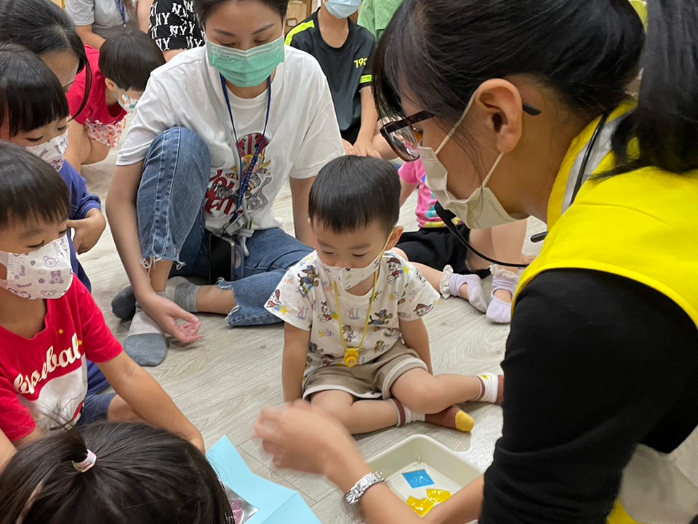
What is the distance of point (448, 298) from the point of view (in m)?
2.26

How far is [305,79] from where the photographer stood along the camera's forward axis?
2.10 m

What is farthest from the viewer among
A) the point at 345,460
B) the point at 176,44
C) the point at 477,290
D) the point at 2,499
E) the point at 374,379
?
the point at 176,44

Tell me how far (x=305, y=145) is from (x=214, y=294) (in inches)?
19.1

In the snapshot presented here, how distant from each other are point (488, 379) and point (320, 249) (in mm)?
515

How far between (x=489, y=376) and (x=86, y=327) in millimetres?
894

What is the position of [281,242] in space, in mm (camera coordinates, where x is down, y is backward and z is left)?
(-55, -2214, 197)

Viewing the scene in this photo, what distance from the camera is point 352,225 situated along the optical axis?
1.46 m

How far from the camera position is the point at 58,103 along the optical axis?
1601 mm

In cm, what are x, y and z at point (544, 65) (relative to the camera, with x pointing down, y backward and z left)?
(-18, -72, -17)

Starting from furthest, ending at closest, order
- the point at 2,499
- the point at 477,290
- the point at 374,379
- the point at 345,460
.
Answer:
1. the point at 477,290
2. the point at 374,379
3. the point at 345,460
4. the point at 2,499

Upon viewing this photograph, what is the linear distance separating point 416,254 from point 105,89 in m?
1.24

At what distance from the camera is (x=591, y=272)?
621mm

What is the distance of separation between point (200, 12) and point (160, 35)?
1.44m

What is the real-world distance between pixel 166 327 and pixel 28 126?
61 centimetres

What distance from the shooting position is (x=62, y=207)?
4.13ft

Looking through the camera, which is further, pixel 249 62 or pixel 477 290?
pixel 477 290

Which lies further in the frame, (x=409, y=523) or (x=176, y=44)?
(x=176, y=44)

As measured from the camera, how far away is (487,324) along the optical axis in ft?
6.98

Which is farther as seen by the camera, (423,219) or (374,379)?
(423,219)

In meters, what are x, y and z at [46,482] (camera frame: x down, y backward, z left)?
(0.22, -0.72, 0.30)

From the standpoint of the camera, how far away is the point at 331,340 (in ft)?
5.43

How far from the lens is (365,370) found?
1.70 m
